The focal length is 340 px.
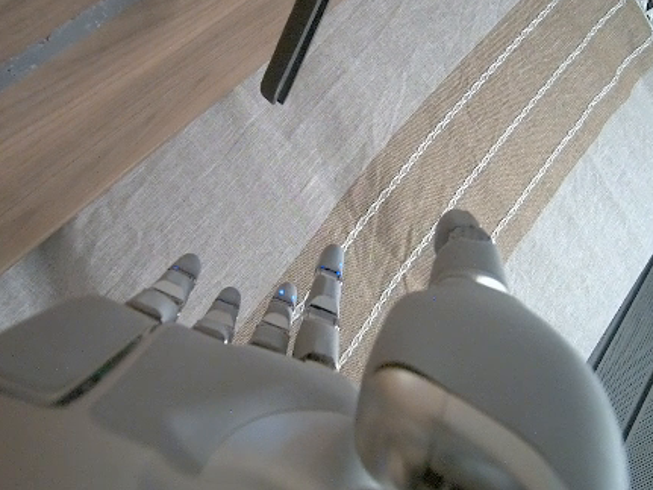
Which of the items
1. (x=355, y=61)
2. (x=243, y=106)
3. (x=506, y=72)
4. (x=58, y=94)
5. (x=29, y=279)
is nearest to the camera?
(x=58, y=94)

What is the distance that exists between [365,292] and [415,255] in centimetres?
11.3

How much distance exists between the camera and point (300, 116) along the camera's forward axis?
22.55 inches

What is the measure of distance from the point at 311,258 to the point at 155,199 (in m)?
0.24

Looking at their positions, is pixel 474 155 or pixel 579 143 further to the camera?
pixel 579 143

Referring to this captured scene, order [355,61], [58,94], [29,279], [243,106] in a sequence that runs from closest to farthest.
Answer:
[58,94] < [29,279] < [243,106] < [355,61]

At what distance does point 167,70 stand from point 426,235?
0.46 m

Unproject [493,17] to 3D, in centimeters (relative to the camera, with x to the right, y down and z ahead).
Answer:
(33.8, -42.5, 72.7)

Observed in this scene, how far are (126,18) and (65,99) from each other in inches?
3.13

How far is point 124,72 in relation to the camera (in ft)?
1.01

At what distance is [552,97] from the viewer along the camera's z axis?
756mm

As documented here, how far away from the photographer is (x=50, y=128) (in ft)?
0.94

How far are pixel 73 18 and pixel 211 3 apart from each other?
14.3 centimetres

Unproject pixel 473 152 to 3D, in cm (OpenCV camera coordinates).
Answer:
(28.3, -16.3, 67.6)

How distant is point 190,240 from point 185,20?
0.26 metres

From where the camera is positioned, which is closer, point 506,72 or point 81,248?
point 81,248

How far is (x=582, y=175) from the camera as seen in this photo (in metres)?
0.77

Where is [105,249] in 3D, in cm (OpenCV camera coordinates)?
(-30.2, 0.7, 44.7)

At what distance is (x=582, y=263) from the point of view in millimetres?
742

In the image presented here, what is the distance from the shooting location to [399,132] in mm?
626

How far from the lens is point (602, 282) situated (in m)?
0.76

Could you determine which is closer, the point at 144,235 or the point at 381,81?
the point at 144,235

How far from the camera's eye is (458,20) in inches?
27.56
